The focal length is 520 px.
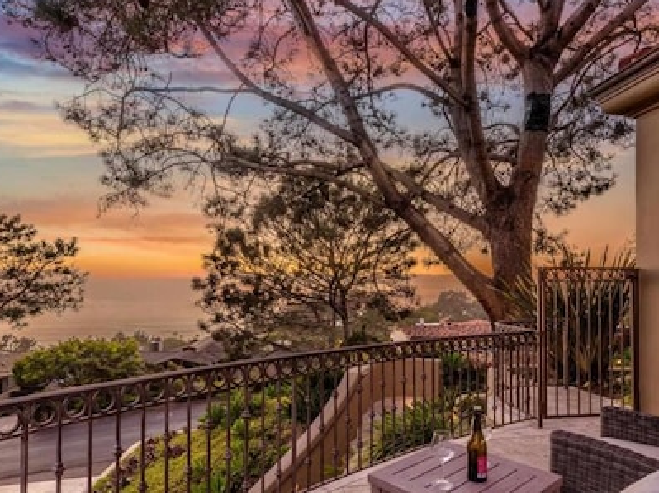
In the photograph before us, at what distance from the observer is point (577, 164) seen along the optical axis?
10.1 metres

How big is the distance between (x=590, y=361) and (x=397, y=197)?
13.9 ft

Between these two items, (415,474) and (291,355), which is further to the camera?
(291,355)

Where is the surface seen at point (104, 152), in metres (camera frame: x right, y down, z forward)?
(-3.99, -1.65, 9.50)

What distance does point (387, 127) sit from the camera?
10.2 m

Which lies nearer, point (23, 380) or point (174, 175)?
point (174, 175)

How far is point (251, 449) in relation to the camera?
709 cm

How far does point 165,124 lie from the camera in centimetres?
982

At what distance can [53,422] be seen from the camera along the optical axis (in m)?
2.13

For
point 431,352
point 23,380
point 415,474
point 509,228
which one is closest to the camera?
point 415,474

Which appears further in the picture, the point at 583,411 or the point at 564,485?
the point at 583,411

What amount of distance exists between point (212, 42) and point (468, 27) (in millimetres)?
4097

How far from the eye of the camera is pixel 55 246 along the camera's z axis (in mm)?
14711

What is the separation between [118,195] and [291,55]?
407cm

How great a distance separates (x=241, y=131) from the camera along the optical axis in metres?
10.2

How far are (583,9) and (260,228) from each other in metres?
6.83

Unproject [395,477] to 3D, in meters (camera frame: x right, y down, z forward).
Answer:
(0.30, 1.04, 2.25)

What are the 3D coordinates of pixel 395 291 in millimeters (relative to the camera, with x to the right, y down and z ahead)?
(1506, 1031, 11586)

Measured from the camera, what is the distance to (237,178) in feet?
33.8

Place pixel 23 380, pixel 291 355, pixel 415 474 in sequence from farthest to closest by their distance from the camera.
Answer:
1. pixel 23 380
2. pixel 291 355
3. pixel 415 474

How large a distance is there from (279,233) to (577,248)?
5.69 m

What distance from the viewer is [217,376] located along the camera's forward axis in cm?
309

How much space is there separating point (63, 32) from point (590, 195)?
933 centimetres
